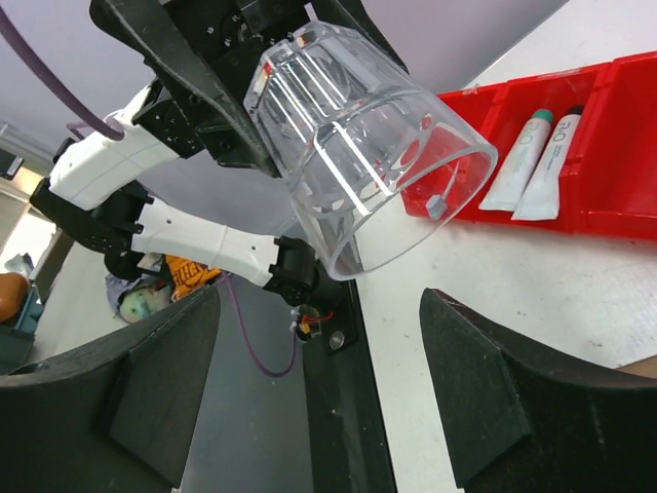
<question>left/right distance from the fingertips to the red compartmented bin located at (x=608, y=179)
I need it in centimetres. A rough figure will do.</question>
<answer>right 30</answer>
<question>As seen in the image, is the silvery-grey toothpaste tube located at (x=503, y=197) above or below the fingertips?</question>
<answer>above</answer>
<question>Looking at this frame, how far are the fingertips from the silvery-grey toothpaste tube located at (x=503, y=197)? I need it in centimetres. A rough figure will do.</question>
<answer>40</answer>
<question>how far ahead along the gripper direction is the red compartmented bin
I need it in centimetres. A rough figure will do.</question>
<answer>24</answer>
